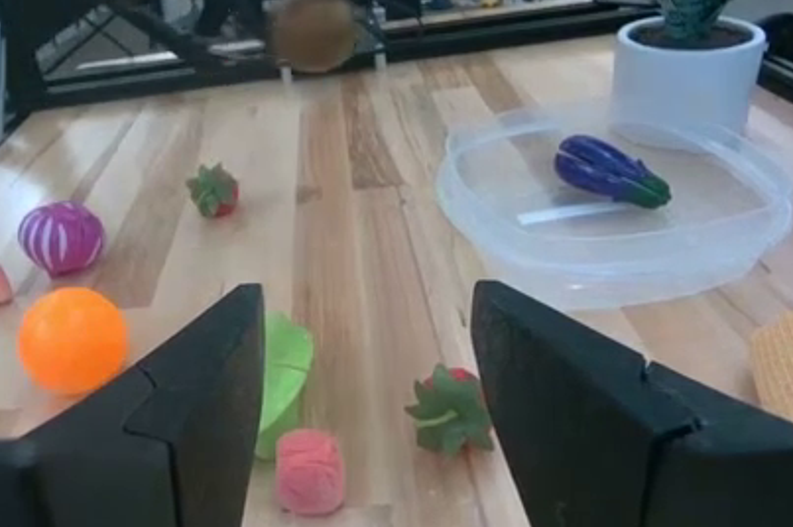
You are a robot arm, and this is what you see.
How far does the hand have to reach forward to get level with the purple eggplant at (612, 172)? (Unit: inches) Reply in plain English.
The purple eggplant at (612, 172) lies ahead of the gripper tips, along the gripper axis, by 11.0 in.
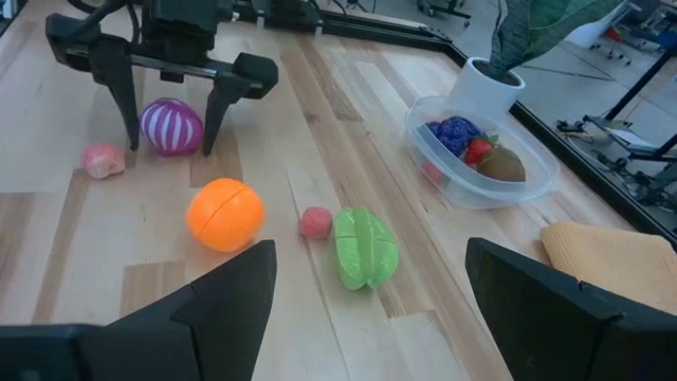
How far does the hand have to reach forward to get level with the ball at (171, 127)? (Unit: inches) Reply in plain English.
The ball at (171, 127) lies ahead of the gripper tips, along the gripper axis, by 7.7 in.
